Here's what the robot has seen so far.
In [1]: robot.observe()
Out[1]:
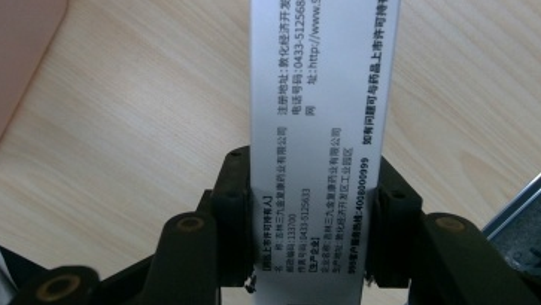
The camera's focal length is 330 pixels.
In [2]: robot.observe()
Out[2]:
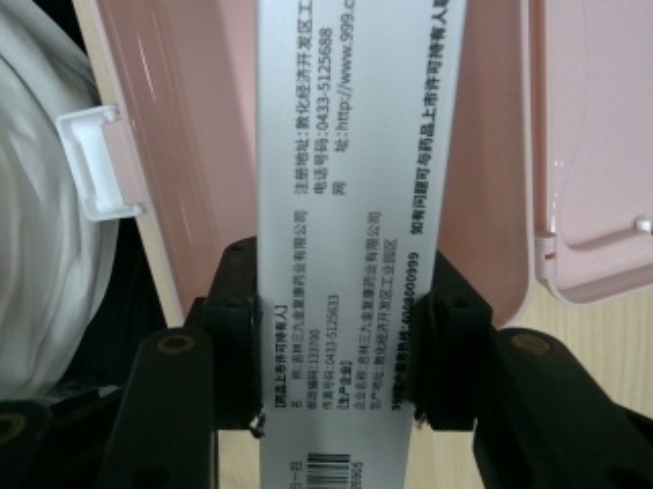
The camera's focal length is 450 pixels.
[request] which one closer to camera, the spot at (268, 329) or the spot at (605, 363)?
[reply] The spot at (268, 329).
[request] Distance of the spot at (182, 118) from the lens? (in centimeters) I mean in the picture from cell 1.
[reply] Approximately 21.4 centimeters.
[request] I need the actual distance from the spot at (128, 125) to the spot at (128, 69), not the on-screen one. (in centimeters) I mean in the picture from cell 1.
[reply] Approximately 3.7 centimeters.
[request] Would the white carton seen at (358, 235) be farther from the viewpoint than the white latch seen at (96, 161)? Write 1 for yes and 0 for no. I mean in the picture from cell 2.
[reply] 0
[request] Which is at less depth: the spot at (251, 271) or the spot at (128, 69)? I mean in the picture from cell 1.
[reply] The spot at (251, 271).
